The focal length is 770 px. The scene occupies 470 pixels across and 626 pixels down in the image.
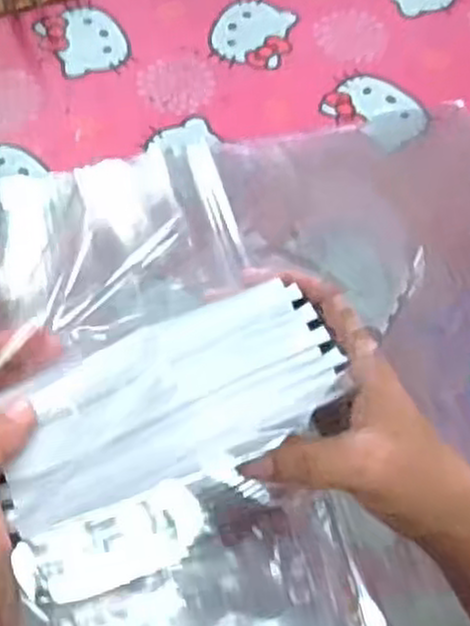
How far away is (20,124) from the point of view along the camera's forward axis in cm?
60.4

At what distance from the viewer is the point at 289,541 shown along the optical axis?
1.628 ft

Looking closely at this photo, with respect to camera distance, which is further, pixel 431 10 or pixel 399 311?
pixel 431 10

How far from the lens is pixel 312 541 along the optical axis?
49.5 cm

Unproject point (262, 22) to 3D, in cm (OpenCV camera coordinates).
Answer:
(2.4, -26.2, 69.0)

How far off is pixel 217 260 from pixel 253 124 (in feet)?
0.458

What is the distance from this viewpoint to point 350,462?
326 mm

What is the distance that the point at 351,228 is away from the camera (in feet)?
1.988

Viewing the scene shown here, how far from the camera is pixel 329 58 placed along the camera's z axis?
68.4cm

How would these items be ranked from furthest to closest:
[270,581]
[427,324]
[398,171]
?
1. [398,171]
2. [427,324]
3. [270,581]

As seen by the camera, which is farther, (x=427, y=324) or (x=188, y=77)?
(x=188, y=77)

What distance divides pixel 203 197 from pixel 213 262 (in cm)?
5.6

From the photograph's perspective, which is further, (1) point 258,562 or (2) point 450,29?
(2) point 450,29

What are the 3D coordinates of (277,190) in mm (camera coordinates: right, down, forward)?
(32, -97, 610)

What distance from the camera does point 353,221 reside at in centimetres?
60.9

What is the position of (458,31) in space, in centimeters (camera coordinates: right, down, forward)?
(20.3, -26.0, 72.6)

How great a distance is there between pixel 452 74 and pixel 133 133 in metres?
0.292

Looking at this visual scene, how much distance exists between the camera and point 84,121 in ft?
2.021

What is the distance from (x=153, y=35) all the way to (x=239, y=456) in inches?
18.39

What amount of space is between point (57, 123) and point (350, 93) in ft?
0.825

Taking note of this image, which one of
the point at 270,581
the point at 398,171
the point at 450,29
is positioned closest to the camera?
the point at 270,581

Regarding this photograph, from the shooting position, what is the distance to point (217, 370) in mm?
329

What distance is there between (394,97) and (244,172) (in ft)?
0.522
